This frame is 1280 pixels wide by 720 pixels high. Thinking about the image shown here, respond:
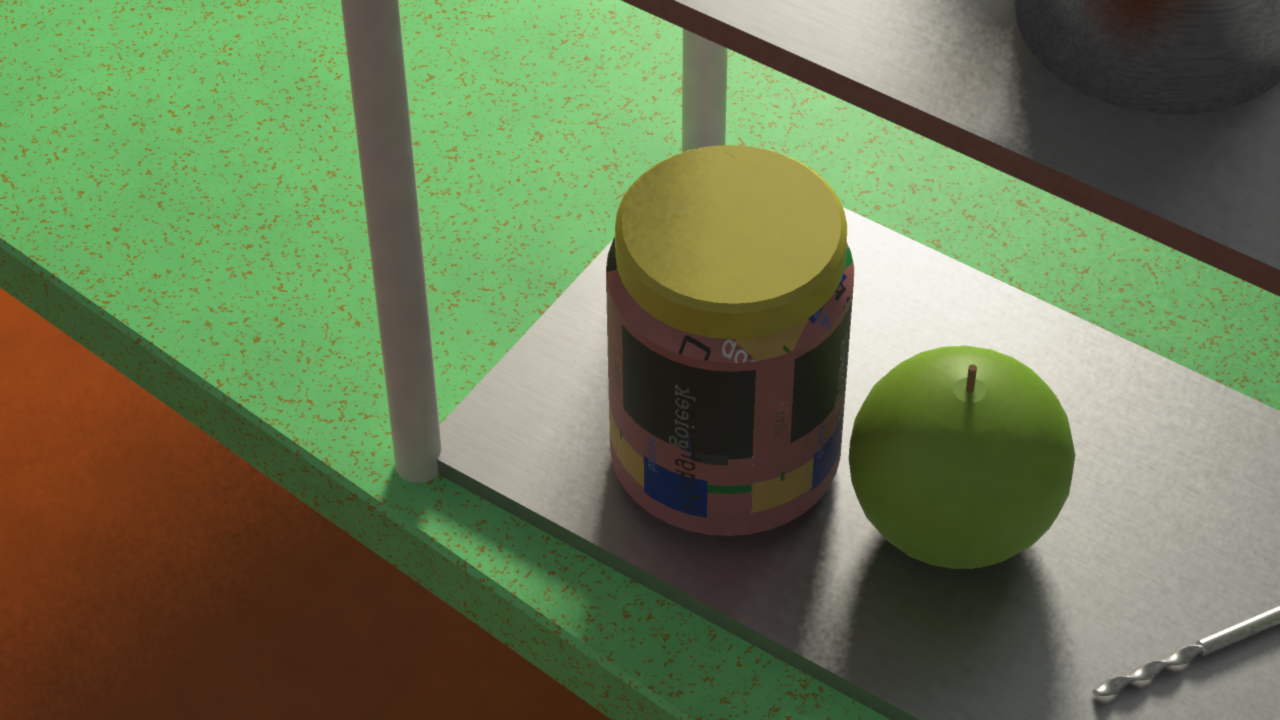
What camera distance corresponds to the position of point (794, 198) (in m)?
0.812

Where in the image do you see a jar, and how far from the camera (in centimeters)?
[728, 339], 79.6 centimeters

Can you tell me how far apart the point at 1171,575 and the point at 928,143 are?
208 mm

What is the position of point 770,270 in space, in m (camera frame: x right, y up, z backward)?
(0.037, 0.026, -0.793)

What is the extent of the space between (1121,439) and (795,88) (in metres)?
0.199

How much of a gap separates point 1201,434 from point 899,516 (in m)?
0.126

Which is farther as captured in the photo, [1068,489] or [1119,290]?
[1119,290]

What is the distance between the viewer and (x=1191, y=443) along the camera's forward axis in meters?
0.889

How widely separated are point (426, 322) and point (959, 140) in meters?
0.242

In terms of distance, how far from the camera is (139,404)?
5.601 feet

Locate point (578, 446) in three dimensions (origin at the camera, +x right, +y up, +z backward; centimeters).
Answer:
(-2.0, -2.8, -89.0)

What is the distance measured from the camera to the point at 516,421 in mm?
897

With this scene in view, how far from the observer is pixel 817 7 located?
2.200ft

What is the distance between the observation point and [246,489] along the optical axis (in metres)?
1.663

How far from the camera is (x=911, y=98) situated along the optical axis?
2.131ft

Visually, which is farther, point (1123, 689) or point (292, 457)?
point (292, 457)

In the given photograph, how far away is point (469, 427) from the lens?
2.939 ft

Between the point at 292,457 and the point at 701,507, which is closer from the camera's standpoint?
the point at 701,507
